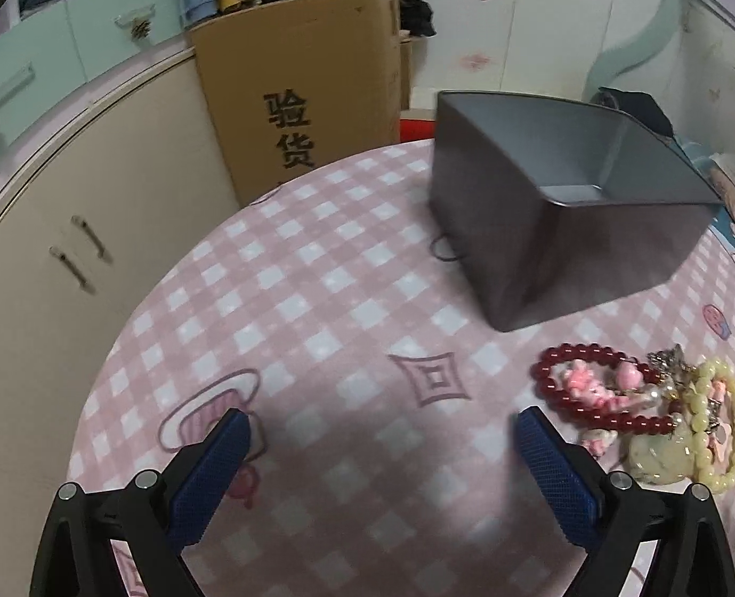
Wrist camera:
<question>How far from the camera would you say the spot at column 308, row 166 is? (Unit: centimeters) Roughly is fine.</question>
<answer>81 centimeters from the camera.</answer>
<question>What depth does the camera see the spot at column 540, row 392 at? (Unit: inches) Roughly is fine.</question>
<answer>4 inches.</answer>
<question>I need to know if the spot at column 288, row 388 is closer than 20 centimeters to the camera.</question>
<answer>Yep.</answer>
